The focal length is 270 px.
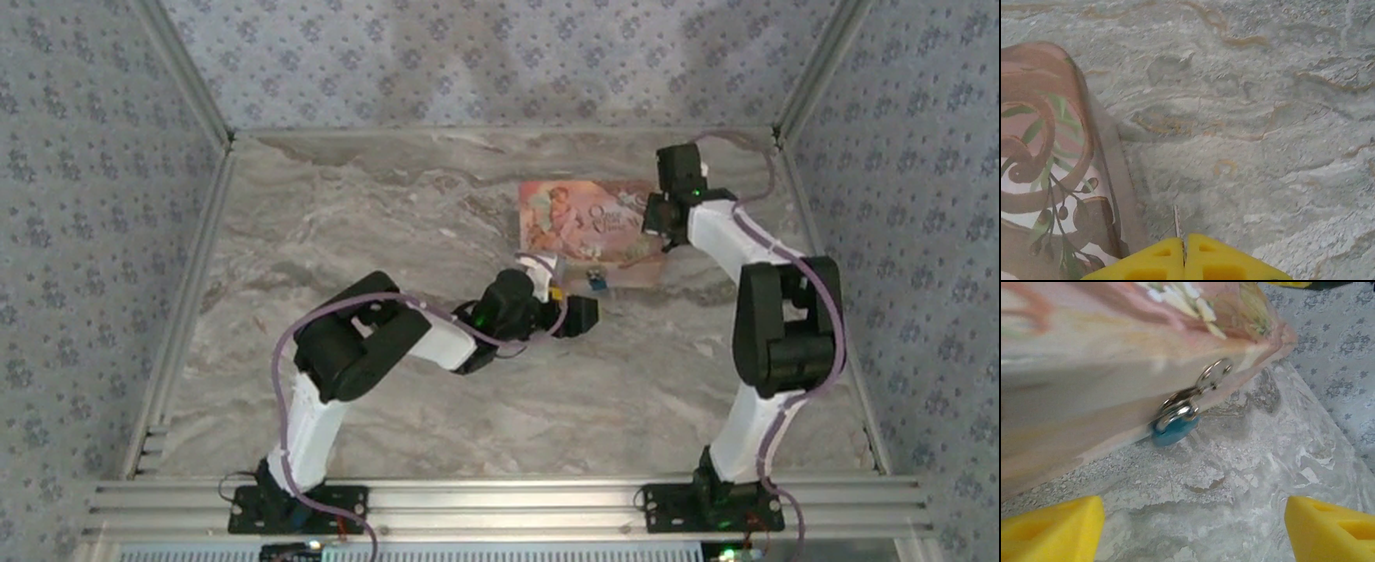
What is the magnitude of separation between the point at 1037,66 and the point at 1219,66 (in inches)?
4.82

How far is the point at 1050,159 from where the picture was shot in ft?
0.30

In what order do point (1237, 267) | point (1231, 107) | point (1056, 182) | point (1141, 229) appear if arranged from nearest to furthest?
point (1237, 267), point (1056, 182), point (1141, 229), point (1231, 107)

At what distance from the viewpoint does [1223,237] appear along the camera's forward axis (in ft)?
0.56

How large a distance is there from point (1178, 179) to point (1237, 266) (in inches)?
4.26

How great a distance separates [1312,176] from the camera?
18.0 cm

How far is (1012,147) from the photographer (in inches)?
3.65

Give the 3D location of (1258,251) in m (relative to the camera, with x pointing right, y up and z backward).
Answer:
(0.044, -0.069, -0.170)

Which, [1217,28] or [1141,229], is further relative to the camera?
[1217,28]

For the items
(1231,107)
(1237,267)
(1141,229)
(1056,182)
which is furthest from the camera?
(1231,107)

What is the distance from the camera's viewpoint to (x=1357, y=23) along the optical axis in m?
0.20

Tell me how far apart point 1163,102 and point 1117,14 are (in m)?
0.07

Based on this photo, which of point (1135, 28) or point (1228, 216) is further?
point (1135, 28)

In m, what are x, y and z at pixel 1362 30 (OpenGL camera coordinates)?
(0.127, 0.080, -0.203)

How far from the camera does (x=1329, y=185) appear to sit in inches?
7.07

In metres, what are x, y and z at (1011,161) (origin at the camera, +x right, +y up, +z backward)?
(-0.061, -0.007, -0.092)

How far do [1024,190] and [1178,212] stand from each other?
3.92 inches

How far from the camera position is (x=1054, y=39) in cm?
19.2

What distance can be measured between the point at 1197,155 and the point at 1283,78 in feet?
0.27

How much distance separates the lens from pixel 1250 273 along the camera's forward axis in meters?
0.07

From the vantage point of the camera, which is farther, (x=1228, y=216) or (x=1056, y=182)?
(x=1228, y=216)

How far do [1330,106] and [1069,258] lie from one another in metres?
0.18

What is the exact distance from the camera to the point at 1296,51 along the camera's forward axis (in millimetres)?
198
